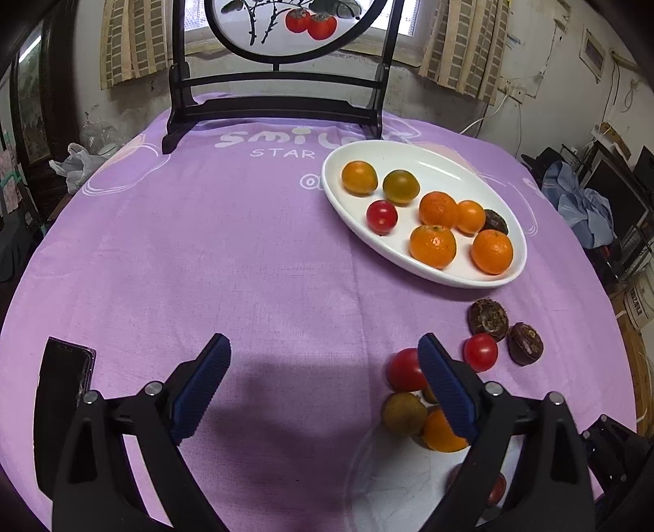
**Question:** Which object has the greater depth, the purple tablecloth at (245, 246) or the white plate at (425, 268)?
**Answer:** The purple tablecloth is more distant.

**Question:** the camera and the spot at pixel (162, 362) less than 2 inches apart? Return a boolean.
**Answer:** False

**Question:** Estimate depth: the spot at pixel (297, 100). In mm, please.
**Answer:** I'd say 348 millimeters.

